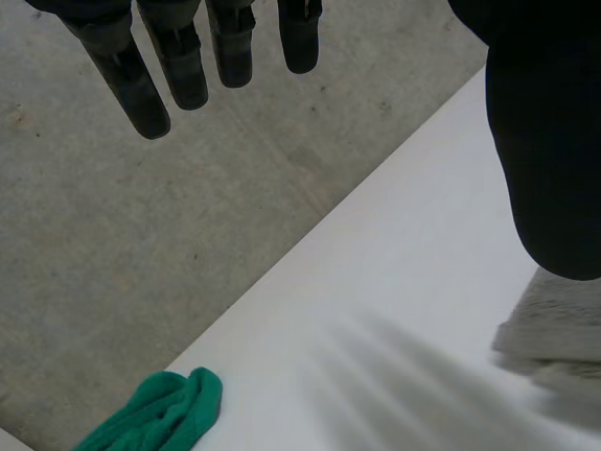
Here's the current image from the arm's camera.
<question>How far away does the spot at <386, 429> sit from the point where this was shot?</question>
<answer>About 268 mm.</answer>
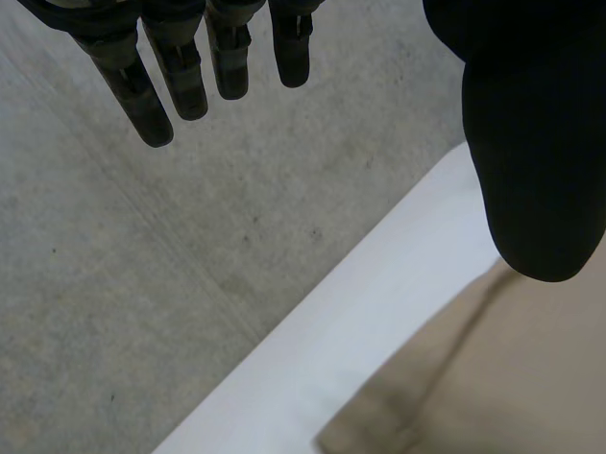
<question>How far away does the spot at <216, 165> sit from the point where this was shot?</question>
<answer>About 665 mm.</answer>
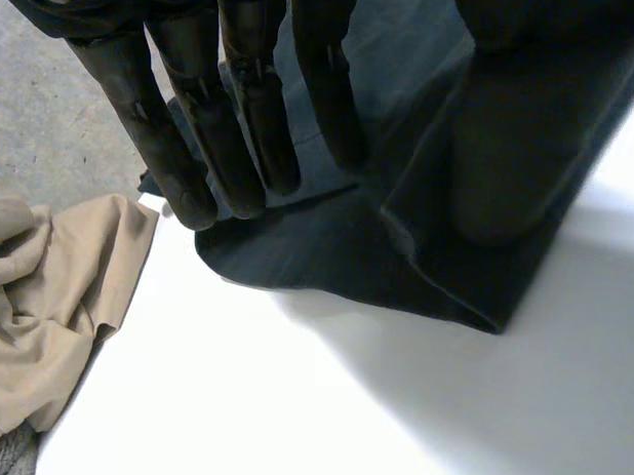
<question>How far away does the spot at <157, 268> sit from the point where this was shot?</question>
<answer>About 353 mm.</answer>
